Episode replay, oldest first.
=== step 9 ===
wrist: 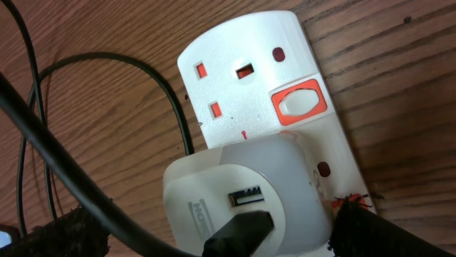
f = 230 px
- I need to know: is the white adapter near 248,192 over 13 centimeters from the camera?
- No.
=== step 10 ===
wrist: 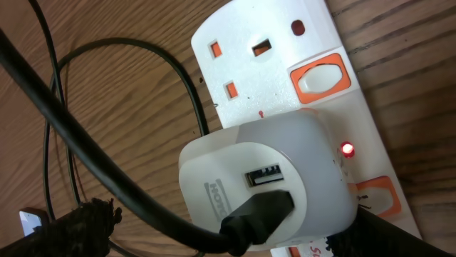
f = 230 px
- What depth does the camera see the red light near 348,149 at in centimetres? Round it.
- I'd say 9 centimeters.
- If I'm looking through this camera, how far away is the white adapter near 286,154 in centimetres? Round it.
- 7 centimeters from the camera.
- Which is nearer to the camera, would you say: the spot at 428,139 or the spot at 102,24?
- The spot at 428,139 sits closer.
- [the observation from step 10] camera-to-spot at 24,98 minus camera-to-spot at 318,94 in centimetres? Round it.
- by 20 centimeters
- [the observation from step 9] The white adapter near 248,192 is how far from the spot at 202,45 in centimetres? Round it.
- My estimate is 8 centimeters.
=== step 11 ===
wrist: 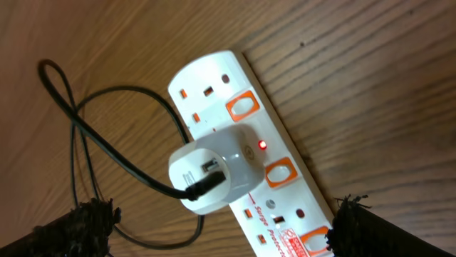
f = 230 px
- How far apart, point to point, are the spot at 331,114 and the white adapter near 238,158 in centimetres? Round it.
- My estimate is 8 centimeters.
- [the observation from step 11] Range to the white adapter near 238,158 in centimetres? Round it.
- 14 centimeters or so.
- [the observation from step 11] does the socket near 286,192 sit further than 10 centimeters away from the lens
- Yes.
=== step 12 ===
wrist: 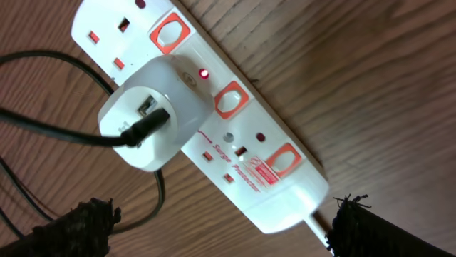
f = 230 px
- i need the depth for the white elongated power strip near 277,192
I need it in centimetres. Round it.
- 16 centimeters.
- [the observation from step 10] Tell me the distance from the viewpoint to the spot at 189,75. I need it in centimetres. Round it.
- About 16 centimeters from the camera.
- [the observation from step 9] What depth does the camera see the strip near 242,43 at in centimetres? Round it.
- 11 centimeters or so.
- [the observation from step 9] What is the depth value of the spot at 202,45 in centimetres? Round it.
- Maybe 12 centimeters.
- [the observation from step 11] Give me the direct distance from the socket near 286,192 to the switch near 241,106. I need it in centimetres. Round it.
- About 7 centimeters.
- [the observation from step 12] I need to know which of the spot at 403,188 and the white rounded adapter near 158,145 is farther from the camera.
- The more distant is the spot at 403,188.
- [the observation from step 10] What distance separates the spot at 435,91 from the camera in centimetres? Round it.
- About 10 centimeters.
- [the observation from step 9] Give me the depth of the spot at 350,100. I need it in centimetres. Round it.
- Estimated at 12 centimeters.
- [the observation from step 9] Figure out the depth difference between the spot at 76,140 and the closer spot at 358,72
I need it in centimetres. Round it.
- About 11 centimeters further away.
